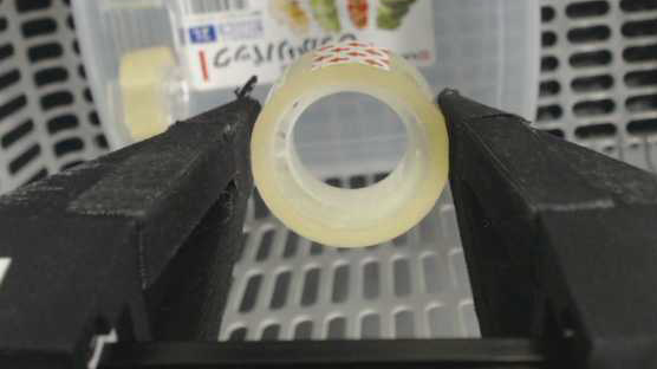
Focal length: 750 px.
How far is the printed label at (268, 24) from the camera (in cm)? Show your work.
Actual size ≈ 11.7 cm
Edge pixels: (174, 36), (430, 5)
Size in pixels = √((430 - 174)² + (36 - 5)²) = 258 px
Distance from the camera = focal length · actual size / size in pixels = 750 · 11.7 / 258 = 34.0 cm
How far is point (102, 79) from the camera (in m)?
0.332
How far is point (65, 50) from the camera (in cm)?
42.6
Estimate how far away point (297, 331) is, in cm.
37.2
